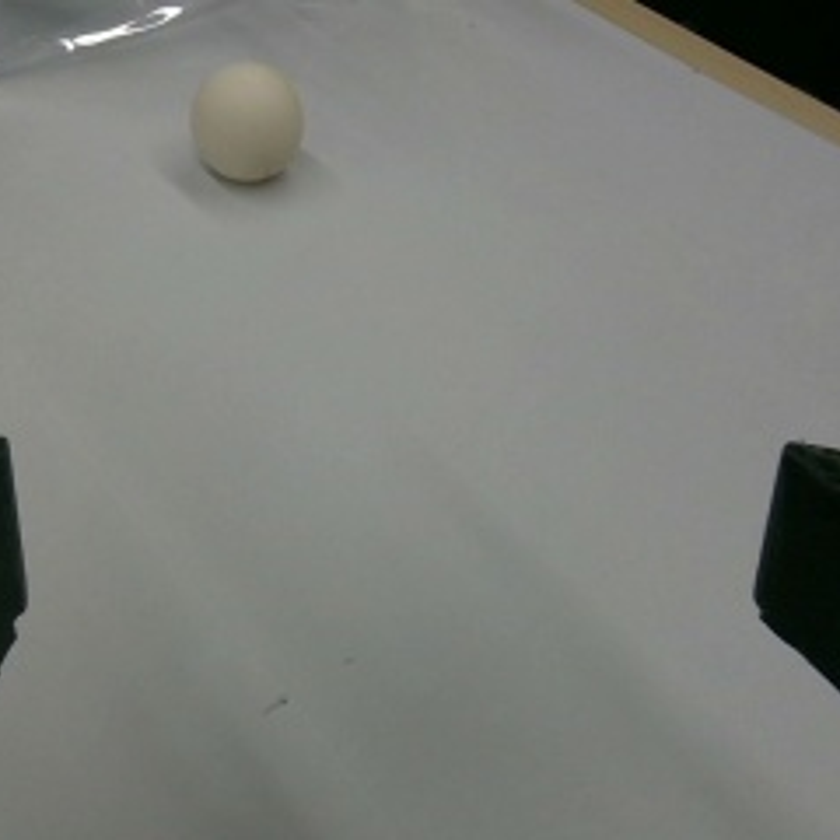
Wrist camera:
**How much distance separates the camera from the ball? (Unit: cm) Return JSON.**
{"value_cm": 25.4}

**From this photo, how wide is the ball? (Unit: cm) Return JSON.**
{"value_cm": 3.9}

